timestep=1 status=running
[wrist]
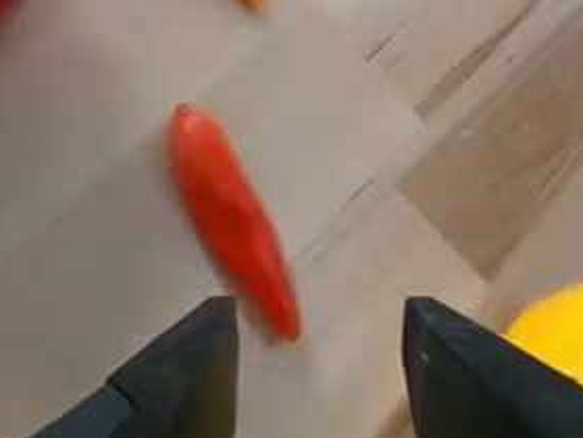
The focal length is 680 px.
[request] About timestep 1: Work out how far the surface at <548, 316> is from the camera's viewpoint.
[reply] 0.155 m
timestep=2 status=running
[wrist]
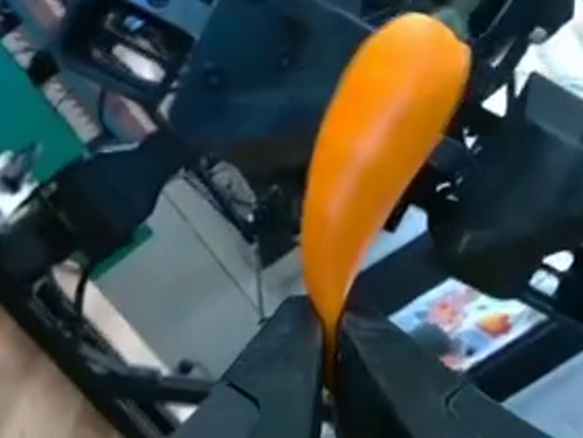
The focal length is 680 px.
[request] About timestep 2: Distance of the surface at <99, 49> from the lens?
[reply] 0.192 m
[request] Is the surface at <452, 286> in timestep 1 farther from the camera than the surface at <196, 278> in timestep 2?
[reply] no
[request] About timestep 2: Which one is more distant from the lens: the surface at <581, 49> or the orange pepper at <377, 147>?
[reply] the surface at <581, 49>
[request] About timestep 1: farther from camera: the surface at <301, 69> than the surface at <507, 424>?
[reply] yes
